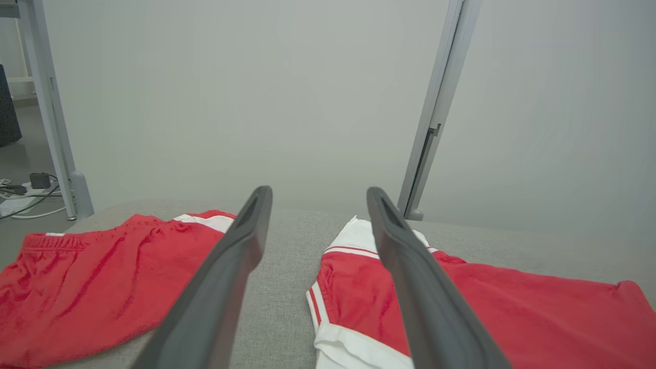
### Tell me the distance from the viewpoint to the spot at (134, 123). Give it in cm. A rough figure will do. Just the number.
68

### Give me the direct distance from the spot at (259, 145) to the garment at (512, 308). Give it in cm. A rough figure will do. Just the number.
63

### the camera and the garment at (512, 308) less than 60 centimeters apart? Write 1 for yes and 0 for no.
1

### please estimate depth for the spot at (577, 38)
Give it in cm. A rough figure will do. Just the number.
59

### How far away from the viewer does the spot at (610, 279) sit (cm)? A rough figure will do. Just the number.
36

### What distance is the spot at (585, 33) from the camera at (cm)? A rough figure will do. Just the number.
58

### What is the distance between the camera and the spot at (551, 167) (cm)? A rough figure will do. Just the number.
71

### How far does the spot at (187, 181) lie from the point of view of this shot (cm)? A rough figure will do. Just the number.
74

